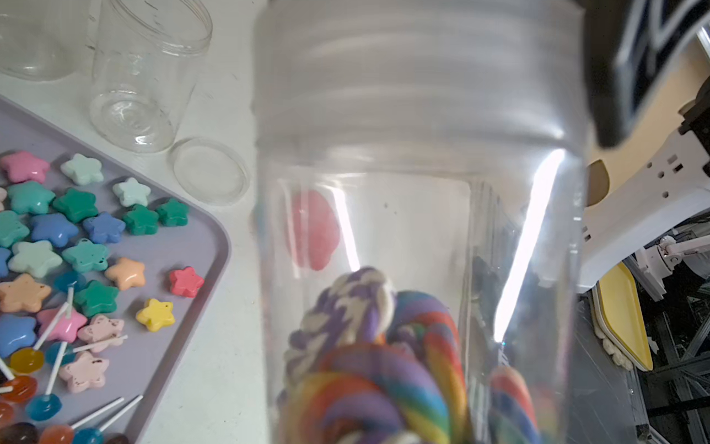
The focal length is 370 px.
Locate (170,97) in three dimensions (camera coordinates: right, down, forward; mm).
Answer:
(-143, -91, 335)

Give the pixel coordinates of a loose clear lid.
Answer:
(210, 171)

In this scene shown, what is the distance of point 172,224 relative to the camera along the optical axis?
0.335m

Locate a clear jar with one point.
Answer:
[419,206]

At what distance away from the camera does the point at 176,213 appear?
13.10 inches

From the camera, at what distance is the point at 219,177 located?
396 mm

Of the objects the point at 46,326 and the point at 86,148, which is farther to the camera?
the point at 86,148

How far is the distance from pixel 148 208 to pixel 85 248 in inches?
2.29

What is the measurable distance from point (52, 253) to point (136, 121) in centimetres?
13.1

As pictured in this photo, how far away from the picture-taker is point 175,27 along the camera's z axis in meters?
0.308

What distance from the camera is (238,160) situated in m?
0.419

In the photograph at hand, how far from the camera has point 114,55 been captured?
30.8cm

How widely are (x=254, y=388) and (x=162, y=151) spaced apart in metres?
0.217

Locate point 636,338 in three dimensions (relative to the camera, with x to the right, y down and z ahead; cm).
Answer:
(66.3, 25.5, 75.6)

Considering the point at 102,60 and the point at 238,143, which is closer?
the point at 102,60

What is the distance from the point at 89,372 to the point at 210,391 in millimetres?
76

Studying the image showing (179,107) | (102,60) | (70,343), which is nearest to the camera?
(70,343)

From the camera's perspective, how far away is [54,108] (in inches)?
13.52

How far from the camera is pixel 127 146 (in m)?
0.359
